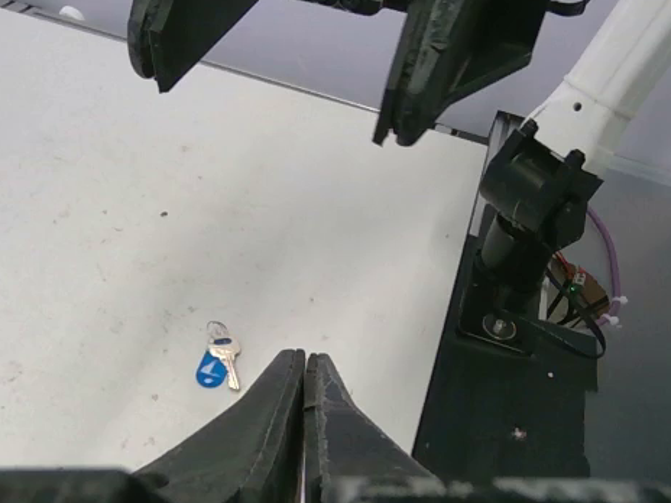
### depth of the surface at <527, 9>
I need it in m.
Somewhere near 0.175 metres.

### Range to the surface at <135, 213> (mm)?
606 millimetres or so.

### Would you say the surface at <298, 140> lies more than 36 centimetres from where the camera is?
Yes.

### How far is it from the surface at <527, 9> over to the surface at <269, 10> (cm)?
About 72.5 centimetres.

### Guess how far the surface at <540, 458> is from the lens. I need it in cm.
The surface at <540, 458> sits about 46.6 centimetres away.

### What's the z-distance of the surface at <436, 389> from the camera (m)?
Looks like 0.502 metres.

